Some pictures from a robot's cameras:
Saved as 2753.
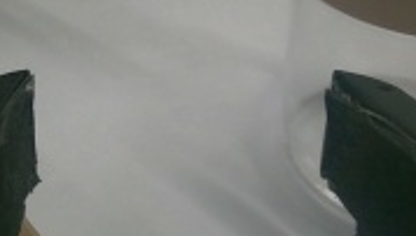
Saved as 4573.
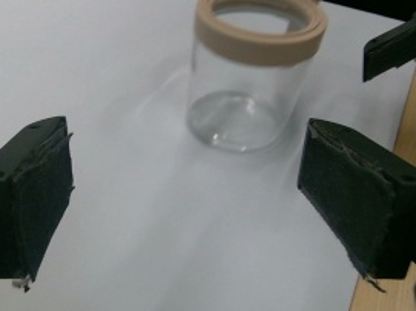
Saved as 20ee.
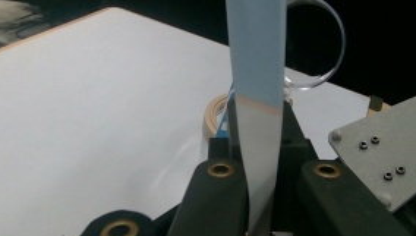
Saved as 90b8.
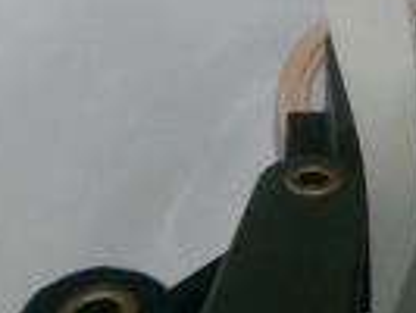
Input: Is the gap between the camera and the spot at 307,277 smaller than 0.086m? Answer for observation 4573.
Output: No.
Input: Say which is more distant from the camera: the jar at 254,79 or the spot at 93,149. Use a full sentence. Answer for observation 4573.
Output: Of the pair the jar at 254,79 and the spot at 93,149, the one farther out is the spot at 93,149.
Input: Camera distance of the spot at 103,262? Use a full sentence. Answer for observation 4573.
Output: From the lens, the spot at 103,262 is about 0.184m away.
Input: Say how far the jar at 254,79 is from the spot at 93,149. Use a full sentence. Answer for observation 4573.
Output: From the jar at 254,79 to the spot at 93,149 it is 0.126m.
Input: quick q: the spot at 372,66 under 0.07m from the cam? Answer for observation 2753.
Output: No.
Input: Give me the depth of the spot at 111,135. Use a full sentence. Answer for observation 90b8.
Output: The camera is separated from the spot at 111,135 by 0.296m.
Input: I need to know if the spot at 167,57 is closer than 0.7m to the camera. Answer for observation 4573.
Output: Yes.
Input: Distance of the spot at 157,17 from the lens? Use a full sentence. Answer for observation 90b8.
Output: As far as I can tell, the spot at 157,17 is 0.324m from the camera.
